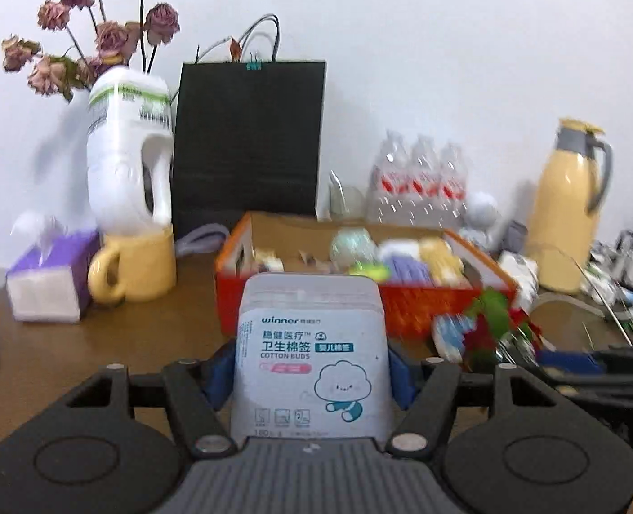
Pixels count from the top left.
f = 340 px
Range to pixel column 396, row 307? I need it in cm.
32.1 cm
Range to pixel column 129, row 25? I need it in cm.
36.7 cm
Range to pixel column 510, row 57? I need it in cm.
54.5 cm
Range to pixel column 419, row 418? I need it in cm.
6.8 cm
